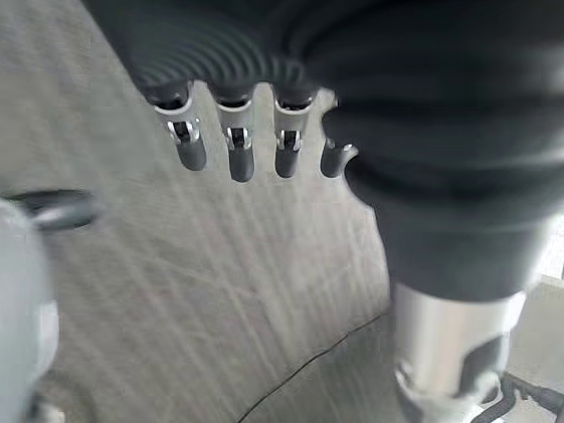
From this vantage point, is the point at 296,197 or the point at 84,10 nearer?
the point at 84,10

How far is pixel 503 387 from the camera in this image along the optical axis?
1.140 metres

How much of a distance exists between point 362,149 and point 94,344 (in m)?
0.735

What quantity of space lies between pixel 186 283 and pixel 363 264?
0.619 m

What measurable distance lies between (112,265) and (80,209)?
0.123 metres

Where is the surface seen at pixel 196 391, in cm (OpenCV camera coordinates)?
(-21.8, 46.2, 77.4)

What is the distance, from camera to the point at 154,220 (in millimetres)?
643

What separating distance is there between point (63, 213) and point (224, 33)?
0.598 meters

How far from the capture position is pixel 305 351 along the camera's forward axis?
0.986m

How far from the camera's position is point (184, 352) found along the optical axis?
2.410 ft

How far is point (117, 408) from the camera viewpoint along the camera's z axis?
26.18 inches

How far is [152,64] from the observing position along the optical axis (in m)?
0.088

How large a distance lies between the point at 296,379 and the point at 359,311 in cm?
32.8

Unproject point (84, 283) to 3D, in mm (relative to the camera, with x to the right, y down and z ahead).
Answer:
(-371, 138, 594)

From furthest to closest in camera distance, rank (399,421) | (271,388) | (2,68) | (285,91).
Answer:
1. (399,421)
2. (271,388)
3. (2,68)
4. (285,91)

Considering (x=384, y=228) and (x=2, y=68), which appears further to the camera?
(x=2, y=68)

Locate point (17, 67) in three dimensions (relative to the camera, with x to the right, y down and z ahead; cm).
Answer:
(-38.9, -21.1, 49.0)

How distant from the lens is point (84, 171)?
1.845 feet

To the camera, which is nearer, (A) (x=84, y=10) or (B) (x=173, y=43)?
(B) (x=173, y=43)

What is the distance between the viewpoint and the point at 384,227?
0.063 m

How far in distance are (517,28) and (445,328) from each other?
0.050 m

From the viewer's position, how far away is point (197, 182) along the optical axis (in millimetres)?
675

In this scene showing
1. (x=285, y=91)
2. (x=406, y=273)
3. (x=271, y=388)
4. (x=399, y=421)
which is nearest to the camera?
(x=406, y=273)
